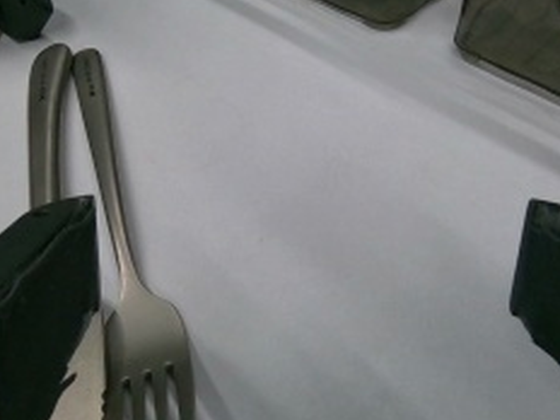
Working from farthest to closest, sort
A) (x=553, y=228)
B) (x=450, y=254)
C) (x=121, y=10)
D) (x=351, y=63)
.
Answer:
(x=121, y=10) > (x=351, y=63) > (x=450, y=254) > (x=553, y=228)

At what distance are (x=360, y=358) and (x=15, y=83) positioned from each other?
0.608ft

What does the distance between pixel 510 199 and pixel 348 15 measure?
0.373 ft

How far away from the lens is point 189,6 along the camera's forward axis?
24.8 centimetres

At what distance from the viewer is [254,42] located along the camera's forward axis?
0.23 metres

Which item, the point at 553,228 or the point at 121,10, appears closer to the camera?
the point at 553,228

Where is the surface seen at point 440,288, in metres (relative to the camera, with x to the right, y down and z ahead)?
(0.044, 0.022, 0.149)

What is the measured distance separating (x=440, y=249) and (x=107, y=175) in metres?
0.11

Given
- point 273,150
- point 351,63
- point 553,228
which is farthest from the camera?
point 351,63

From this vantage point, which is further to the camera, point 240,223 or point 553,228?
point 240,223

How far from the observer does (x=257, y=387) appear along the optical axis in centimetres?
13.6

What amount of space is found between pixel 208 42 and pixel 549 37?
0.438 feet

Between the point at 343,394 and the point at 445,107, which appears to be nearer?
the point at 343,394

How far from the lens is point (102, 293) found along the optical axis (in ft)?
0.52

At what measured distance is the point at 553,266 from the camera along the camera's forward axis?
0.09 meters

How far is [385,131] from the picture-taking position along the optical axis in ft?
0.62

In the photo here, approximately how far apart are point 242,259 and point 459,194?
72 millimetres

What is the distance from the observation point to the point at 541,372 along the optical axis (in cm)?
13.4

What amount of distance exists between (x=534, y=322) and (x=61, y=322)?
3.12 inches

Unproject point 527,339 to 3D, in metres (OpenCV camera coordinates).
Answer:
(0.063, 0.033, 0.140)

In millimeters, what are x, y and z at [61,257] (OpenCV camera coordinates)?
(-33, 7, 78)

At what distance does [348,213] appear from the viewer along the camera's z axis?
0.548 feet

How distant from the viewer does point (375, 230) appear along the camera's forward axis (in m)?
0.16
